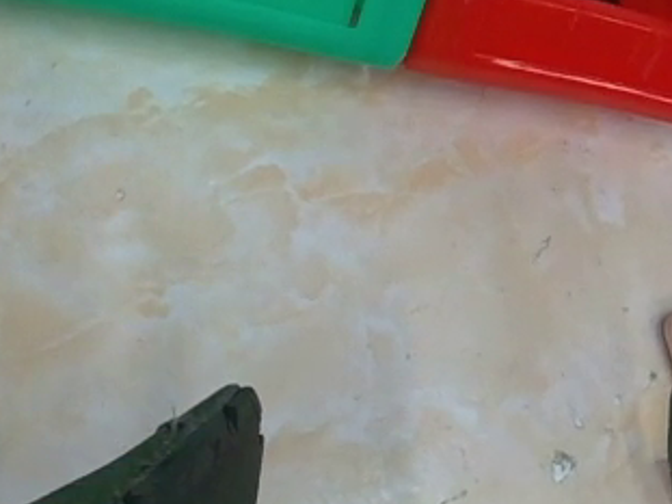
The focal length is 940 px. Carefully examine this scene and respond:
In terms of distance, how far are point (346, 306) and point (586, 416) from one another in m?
0.08

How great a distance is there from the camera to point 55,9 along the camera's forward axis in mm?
244

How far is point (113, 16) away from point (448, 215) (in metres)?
0.10

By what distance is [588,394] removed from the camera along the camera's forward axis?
26.9cm

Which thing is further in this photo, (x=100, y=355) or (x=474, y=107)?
(x=474, y=107)

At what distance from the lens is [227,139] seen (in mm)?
251

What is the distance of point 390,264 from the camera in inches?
10.15

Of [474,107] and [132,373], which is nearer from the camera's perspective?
[132,373]

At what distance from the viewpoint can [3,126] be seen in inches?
9.16

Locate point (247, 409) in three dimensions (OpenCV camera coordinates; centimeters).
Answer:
(-1.3, 2.4, 14.6)

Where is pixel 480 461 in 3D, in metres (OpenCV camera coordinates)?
(0.040, 0.058, 0.251)

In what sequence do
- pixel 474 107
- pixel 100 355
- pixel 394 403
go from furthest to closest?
pixel 474 107 → pixel 394 403 → pixel 100 355

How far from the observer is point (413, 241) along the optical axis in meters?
0.26

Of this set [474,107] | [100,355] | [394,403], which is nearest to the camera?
[100,355]

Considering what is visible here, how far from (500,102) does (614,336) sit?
3.15 inches

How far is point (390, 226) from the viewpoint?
261 millimetres

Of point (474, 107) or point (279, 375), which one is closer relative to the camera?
point (279, 375)

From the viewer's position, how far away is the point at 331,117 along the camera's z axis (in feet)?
0.86

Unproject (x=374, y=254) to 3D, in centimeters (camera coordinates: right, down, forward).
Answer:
(1.1, 0.1, 25.7)

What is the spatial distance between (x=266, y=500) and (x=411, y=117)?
11.5 cm

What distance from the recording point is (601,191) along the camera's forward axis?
290mm

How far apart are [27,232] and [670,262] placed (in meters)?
0.19

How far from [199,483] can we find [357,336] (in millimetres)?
134
